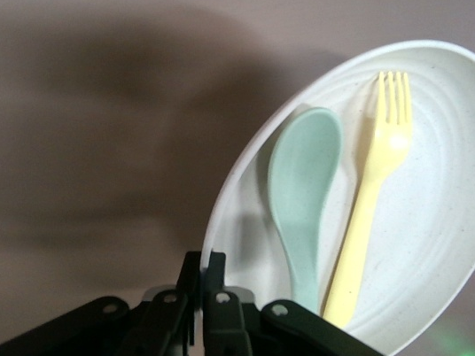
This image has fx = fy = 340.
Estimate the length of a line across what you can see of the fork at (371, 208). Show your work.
Real size ≈ 14.8 cm
Endpoints: (344, 325), (403, 72)
Size in the image = √((403 - 344)² + (325 - 72)²) = 260 px
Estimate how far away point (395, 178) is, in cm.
19.8
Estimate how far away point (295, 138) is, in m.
0.157
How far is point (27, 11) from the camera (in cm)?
17.0
